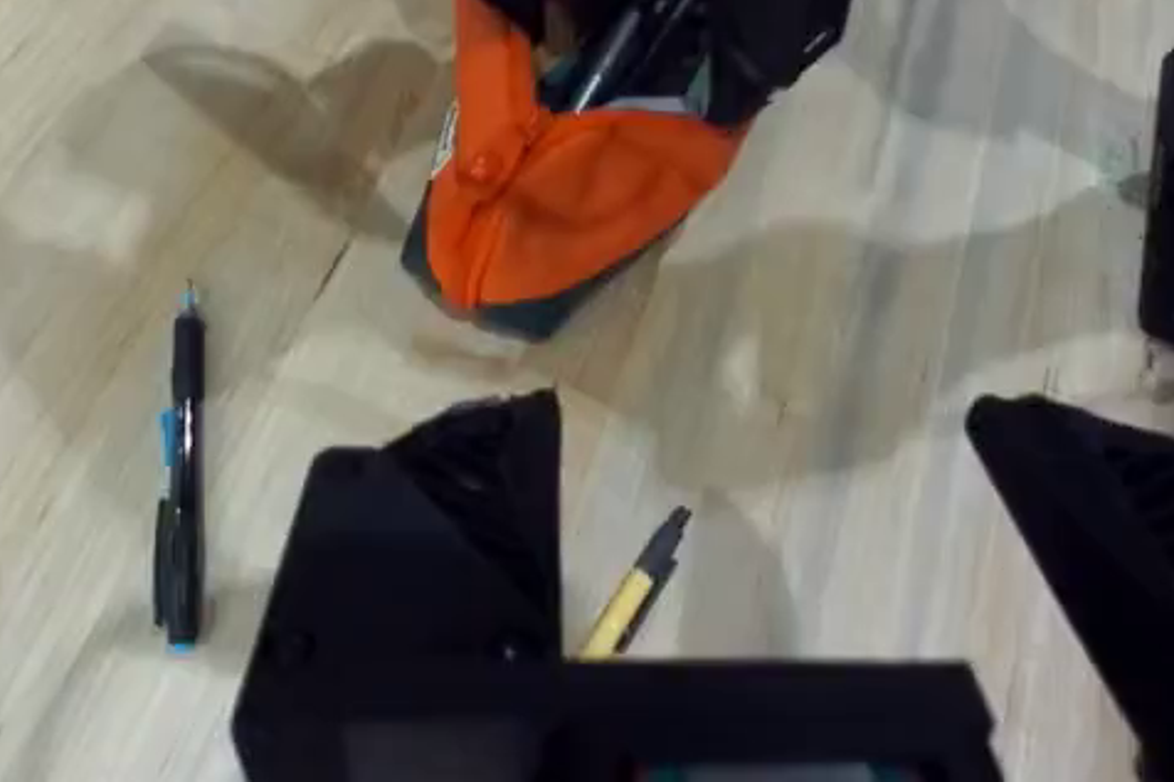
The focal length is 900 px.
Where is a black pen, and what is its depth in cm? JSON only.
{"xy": [178, 539], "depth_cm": 33.6}
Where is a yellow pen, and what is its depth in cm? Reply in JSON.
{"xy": [654, 568], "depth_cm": 36.7}
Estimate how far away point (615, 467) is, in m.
0.386
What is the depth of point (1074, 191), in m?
0.492
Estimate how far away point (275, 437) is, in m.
0.364
